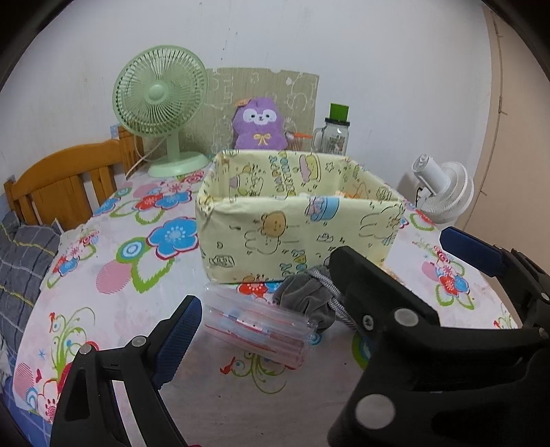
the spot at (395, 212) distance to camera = 178 millimeters.
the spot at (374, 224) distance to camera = 182 millimeters.
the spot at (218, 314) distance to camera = 167 millimeters.
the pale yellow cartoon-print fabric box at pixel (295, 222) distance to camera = 168 millimeters.
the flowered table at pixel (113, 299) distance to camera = 174 millimeters.
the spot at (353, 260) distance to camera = 77 millimeters.
